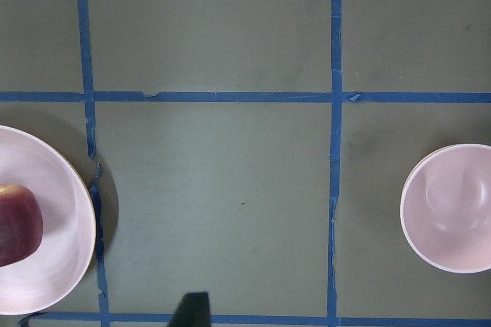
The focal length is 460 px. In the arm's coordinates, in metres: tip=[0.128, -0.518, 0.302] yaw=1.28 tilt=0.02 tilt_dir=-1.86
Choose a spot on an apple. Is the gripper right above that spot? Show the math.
Apple: at (17, 221)
Going straight down, the gripper lands at: (333, 159)
Gap right in the picture ~ -0.291 m
Gap up in the picture ~ -0.042 m
Picture right, in the arm's axes = (cos(yaw), sin(yaw)) = (cos(1.28), sin(1.28)) = (0.287, 0.958)
Picture up, in the arm's axes = (-sin(yaw), cos(yaw)) = (-0.958, 0.287)
Move = gap right * picture right + gap up * picture up = -0.291 * (0.287, 0.958) + (-0.042) * (-0.958, 0.287) = (-0.043, -0.291) m
Goal = tip + move = (0.128, -0.518) + (-0.043, -0.291) = (0.085, -0.809) m
Length of the move = sqrt((-0.043)**2 + (-0.291)**2) = 0.294 m
Lined up (within 0.02 m)? 0.294 >= 0.02, so no
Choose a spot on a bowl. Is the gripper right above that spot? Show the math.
Bowl: at (468, 199)
Going straight down, the gripper lands at: (333, 159)
Gap right in the picture ~ 0.133 m
Gap up in the picture ~ -0.044 m
Picture right, in the arm's axes = (cos(yaw), sin(yaw)) = (cos(1.28), sin(1.28)) = (0.287, 0.958)
Picture up, in the arm's axes = (-sin(yaw), cos(yaw)) = (-0.958, 0.287)
Move = gap right * picture right + gap up * picture up = 0.133 * (0.287, 0.958) + (-0.044) * (-0.958, 0.287) = (0.080, 0.115) m
Goal = tip + move = (0.128, -0.518) + (0.080, 0.115) = (0.208, -0.403) m
Length of the move = sqrt(0.080**2 + 0.115**2) = 0.140 m
Lined up (within 0.02 m)? 0.140 >= 0.02, so no
